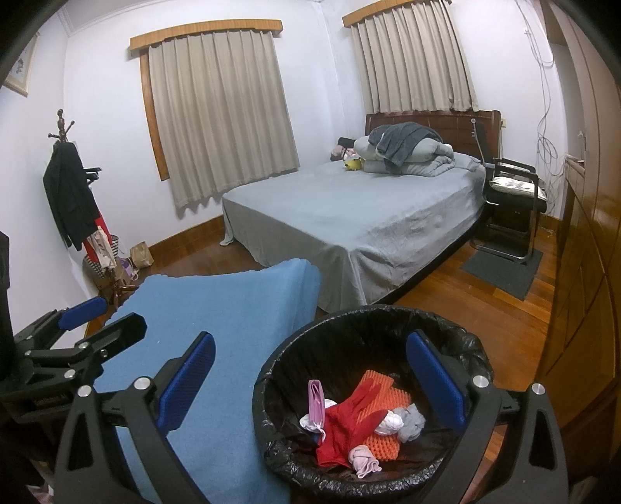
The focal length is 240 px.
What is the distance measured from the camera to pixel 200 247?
91.45 inches

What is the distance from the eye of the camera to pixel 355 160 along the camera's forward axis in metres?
2.040

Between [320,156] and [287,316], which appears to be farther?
[320,156]

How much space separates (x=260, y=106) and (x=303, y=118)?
672 mm

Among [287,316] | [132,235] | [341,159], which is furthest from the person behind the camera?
[341,159]

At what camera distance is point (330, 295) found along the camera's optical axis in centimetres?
98.6

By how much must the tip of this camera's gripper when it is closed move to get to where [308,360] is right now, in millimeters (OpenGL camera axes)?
(-5, -134, -271)

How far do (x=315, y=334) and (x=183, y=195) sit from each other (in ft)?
8.007

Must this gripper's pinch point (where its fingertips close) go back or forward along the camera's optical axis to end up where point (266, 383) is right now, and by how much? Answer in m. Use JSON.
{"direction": "forward", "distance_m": 0.190}

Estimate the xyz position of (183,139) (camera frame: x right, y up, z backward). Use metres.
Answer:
(-1.338, 1.304, -1.986)

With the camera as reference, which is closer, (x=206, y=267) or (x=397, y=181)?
(x=397, y=181)

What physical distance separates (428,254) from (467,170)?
42.37 inches

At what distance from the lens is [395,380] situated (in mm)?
413

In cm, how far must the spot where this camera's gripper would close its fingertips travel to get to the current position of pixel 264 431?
22.1

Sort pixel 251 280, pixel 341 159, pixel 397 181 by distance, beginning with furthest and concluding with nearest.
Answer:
pixel 341 159 → pixel 397 181 → pixel 251 280

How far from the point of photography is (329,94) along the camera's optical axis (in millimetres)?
2819

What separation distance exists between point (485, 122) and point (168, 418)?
2648mm

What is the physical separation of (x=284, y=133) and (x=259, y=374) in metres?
2.902

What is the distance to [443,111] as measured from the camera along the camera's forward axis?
1835mm

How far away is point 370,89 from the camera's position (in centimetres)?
238.4

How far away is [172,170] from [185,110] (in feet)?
2.208

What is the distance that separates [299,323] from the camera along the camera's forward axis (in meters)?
0.509

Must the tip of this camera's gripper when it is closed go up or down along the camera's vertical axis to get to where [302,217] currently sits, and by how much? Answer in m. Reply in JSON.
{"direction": "up", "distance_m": 0.261}

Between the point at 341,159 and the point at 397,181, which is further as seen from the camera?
the point at 341,159

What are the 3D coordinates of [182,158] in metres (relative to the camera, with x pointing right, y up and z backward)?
(-1.352, 1.114, -2.064)

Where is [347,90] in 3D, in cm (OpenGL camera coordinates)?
(53.2, 251.0, -274.7)

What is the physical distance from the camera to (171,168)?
2044 millimetres
